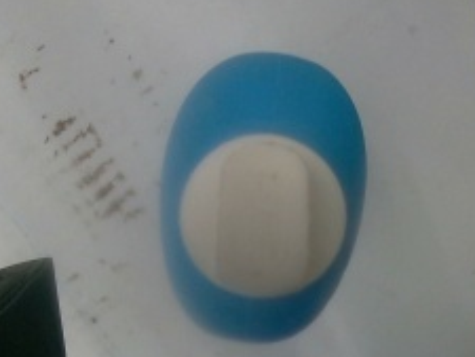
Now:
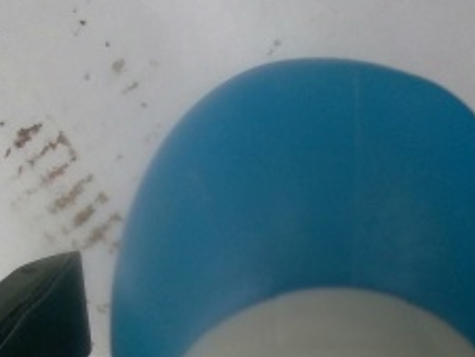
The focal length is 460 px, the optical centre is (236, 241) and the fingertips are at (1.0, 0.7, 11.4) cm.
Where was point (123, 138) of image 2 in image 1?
[139, 129]
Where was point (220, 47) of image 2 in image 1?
[213, 60]
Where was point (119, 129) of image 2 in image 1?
[136, 122]
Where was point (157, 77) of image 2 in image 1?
[166, 83]
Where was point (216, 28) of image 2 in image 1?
[212, 47]
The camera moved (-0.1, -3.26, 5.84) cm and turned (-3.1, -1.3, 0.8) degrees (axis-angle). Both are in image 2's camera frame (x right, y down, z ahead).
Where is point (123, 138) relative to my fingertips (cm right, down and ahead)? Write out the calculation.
Same point in image 1: (139, 129)
Lens distortion: small
Without the rotation = (139, 129) rotated by (3.1, 1.3, -0.8) degrees = (147, 104)
Shift in y = 104 - 138 = -34 px
Pixels from centre = 104 - 241 = -137 px
Depth = (focal length * move down - pixels from centre * move ahead) / shift = (460 * (-3.26) - (-137) * 5.84) / (-34) = (-1499.6 - (-800.08)) / (-34) = -699.52 / (-34) = 20.6 cm
Right of the camera = (x - centre x) * depth / focal length = (123 - 236) * 20.6 / 460 = -5.1 cm
Down from the camera = (y - centre y) * depth / focal length = (138 - 241) * 20.6 / 460 = -4.6 cm
Offset = (right, down, depth) - fingertips = (-5.1, -4.6, 20.6) - (1.0, 0.7, 11.4) = (-6.1, -5.3, 9.2) cm
Between the fingers? no
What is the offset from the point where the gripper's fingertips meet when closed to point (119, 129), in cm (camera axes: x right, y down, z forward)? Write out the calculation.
Same point in image 1: (136, 122)
Lens distortion: small
Without the rotation = (136, 122) rotated by (3.1, 1.3, -0.8) degrees = (144, 97)
Shift in y = 97 - 129 = -32 px
Pixels from centre = 97 - 241 = -144 px
Depth = (focal length * move down - pixels from centre * move ahead) / shift = (460 * (-3.26) - (-144) * 5.84) / (-32) = (-1499.6 - (-840.96)) / (-32) = -658.64 / (-32) = 20.6 cm
Right of the camera = (x - centre x) * depth / focal length = (119 - 236) * 20.6 / 460 = -5.2 cm
Down from the camera = (y - centre y) * depth / focal length = (129 - 241) * 20.6 / 460 = -5.0 cm
Offset = (right, down, depth) - fingertips = (-5.2, -5.0, 20.6) - (1.0, 0.7, 11.4) = (-6.2, -5.7, 9.2) cm
Between the fingers? no
